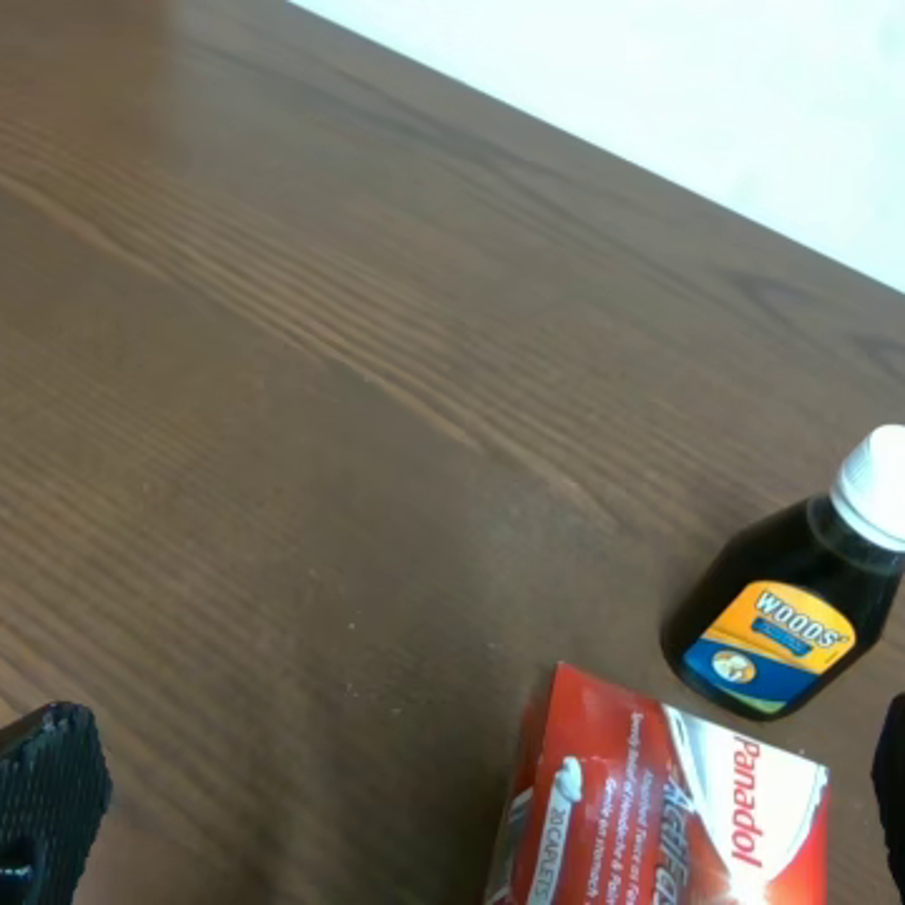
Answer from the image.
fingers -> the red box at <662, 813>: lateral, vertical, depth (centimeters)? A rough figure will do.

5 centimeters right, 11 centimeters down and 8 centimeters forward

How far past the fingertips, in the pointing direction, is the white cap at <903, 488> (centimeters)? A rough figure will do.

12 centimeters

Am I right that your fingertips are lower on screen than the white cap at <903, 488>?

yes

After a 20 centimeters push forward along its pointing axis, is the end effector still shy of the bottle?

no

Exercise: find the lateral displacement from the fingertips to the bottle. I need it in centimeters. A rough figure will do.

9 centimeters right

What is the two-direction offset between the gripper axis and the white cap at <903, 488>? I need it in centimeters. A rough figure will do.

11 centimeters right and 3 centimeters down

